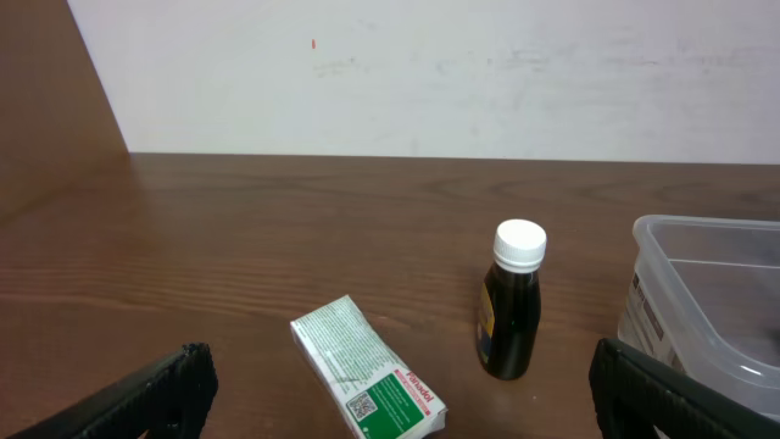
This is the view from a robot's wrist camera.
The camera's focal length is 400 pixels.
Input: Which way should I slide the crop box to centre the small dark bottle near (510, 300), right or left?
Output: Right.
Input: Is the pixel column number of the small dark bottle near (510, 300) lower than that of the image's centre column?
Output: No.
